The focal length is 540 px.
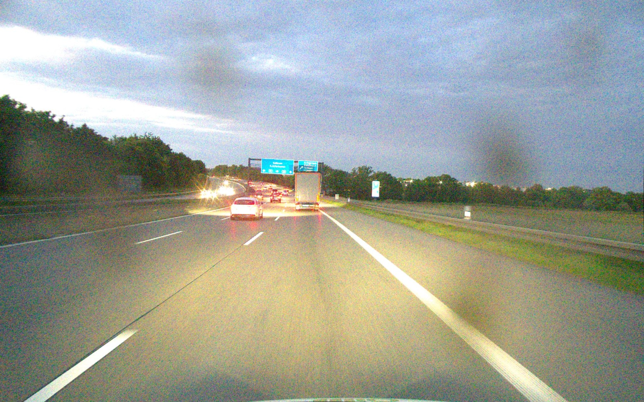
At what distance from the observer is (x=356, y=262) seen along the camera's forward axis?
1303cm

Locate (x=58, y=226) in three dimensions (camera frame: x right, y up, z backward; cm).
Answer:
(-1044, -107, -2103)

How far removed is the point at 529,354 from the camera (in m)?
5.37

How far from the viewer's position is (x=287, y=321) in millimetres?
6791

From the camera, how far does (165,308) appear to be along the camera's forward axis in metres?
7.43

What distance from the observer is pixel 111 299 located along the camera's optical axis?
800 centimetres

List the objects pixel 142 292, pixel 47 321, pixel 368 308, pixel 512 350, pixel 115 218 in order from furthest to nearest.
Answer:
1. pixel 115 218
2. pixel 142 292
3. pixel 368 308
4. pixel 47 321
5. pixel 512 350

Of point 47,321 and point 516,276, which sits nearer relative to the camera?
point 47,321

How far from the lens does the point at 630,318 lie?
23.2 ft

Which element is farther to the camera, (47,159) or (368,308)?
(47,159)

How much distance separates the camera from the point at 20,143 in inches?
2657

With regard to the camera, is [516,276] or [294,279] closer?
[294,279]

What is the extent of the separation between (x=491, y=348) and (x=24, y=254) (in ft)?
42.5

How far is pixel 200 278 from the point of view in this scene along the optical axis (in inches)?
399

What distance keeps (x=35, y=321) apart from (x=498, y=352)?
544cm

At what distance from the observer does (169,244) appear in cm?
1719

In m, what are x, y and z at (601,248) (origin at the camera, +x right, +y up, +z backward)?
(5.73, -1.02, -11.31)

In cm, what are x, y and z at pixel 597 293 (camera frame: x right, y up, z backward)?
(445, -151, -891)

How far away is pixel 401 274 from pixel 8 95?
70059 millimetres

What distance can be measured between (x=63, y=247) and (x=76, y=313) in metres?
10.4

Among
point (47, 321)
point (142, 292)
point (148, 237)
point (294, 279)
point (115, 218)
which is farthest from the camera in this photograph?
point (115, 218)

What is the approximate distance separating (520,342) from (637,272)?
5678 millimetres

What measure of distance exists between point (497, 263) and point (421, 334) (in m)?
7.59
